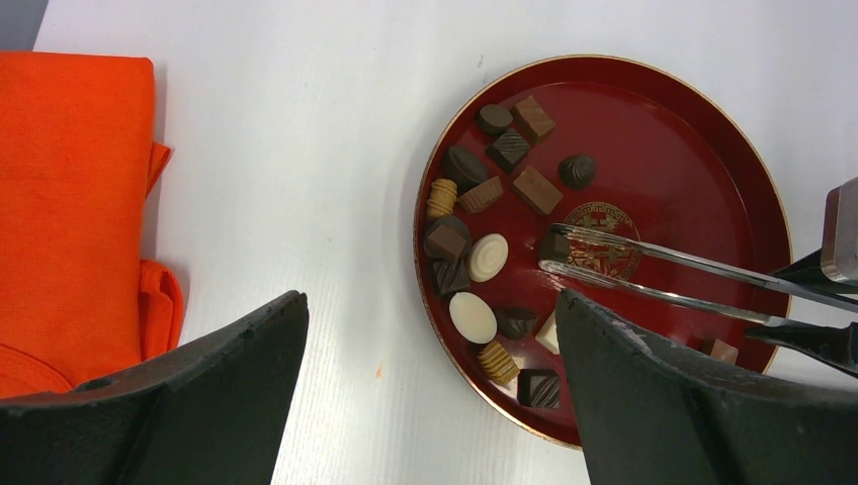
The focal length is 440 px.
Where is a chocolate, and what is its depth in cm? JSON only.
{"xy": [534, 189], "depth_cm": 32.9}
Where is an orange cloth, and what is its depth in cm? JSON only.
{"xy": [90, 300], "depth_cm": 27.5}
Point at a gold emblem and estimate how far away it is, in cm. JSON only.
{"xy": [597, 216], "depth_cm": 34.9}
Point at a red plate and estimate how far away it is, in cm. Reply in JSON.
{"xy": [680, 192], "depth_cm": 36.5}
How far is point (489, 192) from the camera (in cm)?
31.9
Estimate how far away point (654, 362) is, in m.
0.084
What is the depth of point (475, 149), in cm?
34.1
